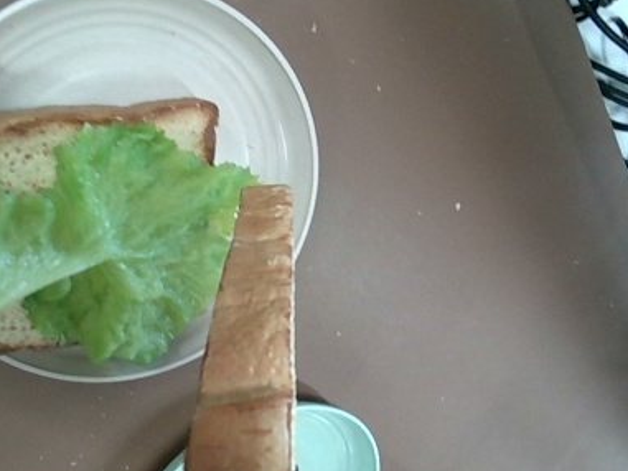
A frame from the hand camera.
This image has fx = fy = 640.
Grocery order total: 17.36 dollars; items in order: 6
Q: Which lies at the greater depth: the mint-green plate at (338,458) or the point at (32,410)?
A: the mint-green plate at (338,458)
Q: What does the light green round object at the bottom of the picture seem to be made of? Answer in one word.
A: Plastic
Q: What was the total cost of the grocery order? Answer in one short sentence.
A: The grocery order cost 17.36 dollars in total.
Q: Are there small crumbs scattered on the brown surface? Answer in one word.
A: Yes
Q: I'd like the distance from the camera to the brown table at (455,269). Give it in m.
A: about 0.498 m
Q: I want to know how far the beige plate at (254,73) is from the camera. Give it in m.
A: about 0.326 m
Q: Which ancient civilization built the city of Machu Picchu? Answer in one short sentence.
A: The Inca built Machu Picchu.
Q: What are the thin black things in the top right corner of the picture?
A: Black cables
